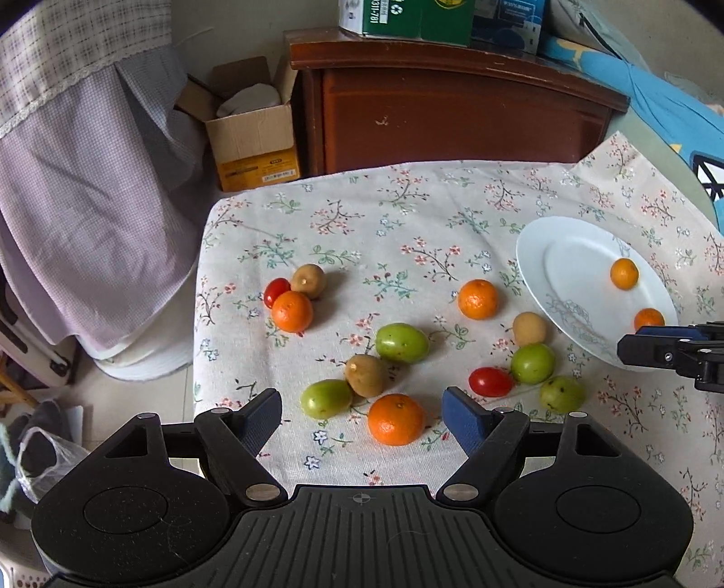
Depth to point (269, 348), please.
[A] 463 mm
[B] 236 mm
B

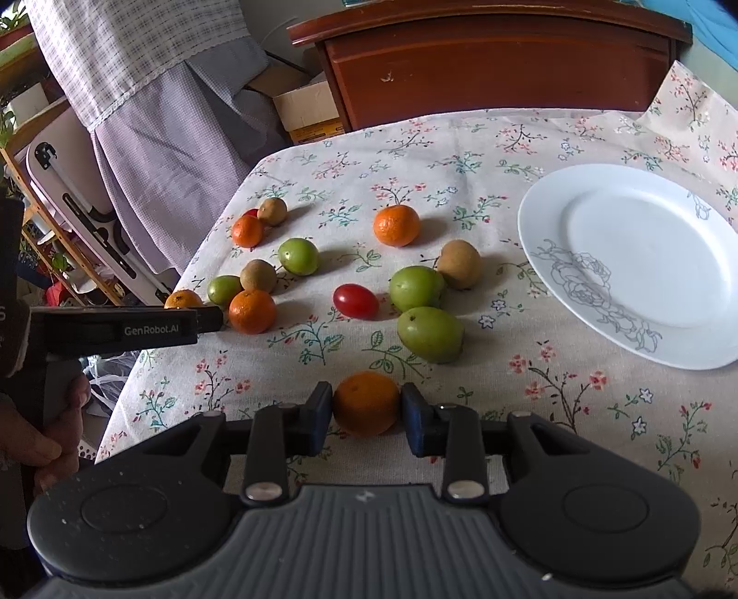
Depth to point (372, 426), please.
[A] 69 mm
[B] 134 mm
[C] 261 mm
B

